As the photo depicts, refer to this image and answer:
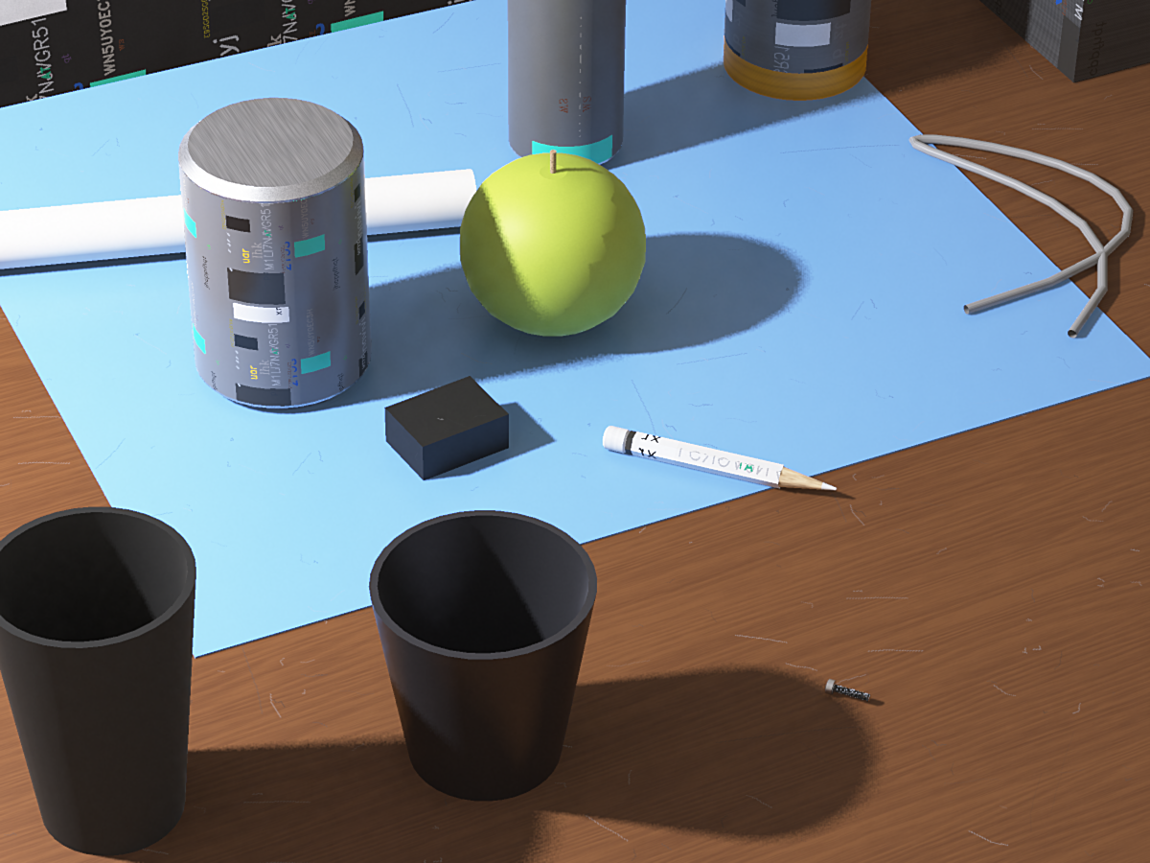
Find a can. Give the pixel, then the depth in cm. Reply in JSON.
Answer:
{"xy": [276, 252], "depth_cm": 125.5}

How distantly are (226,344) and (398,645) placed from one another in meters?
0.243

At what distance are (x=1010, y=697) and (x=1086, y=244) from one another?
303 millimetres

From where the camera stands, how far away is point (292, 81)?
1.510m

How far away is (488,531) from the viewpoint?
113.7 cm

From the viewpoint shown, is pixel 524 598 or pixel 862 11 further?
pixel 862 11

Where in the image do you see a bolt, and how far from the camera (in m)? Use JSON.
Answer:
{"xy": [845, 690], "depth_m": 1.173}

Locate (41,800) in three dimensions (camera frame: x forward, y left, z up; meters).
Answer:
(1.104, 0.186, -0.128)

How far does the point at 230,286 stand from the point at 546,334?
0.142 metres

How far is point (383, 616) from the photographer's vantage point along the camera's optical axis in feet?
3.577

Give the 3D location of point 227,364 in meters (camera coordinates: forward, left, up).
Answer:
(1.296, 0.142, 0.027)

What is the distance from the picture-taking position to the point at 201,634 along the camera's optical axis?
1199 millimetres

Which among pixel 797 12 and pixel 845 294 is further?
pixel 797 12

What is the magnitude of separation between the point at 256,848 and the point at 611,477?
24.3 centimetres

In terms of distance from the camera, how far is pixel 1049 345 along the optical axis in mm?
1349

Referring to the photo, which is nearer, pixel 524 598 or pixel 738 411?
pixel 524 598

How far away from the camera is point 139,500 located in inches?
49.67

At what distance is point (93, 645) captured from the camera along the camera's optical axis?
103.5 cm

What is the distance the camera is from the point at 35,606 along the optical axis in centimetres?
109.7
